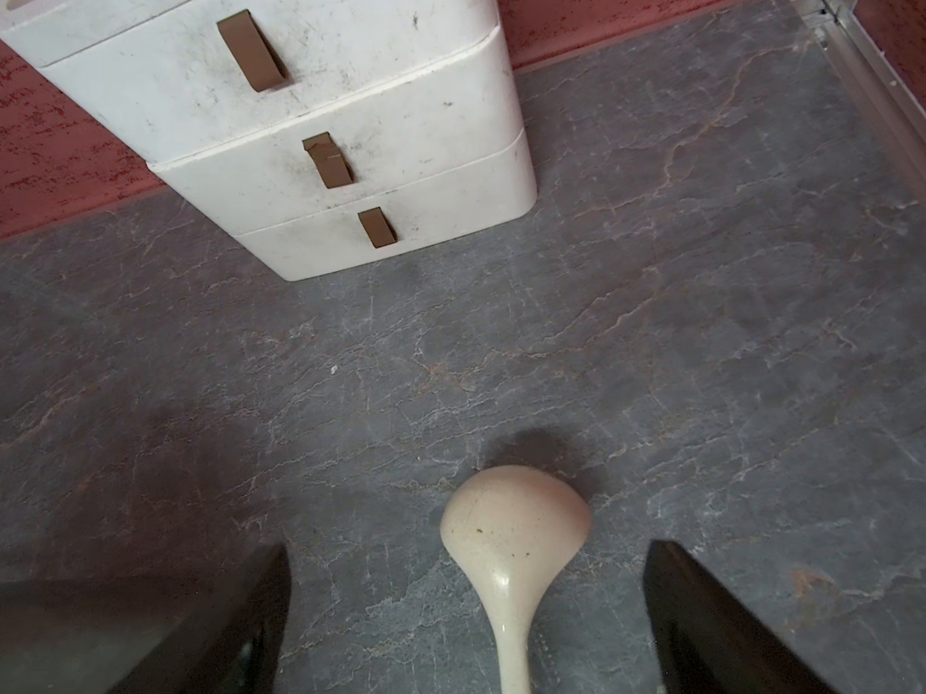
Of the spoon and the handle at (247, 43), the one the claw is nearest to is the spoon.
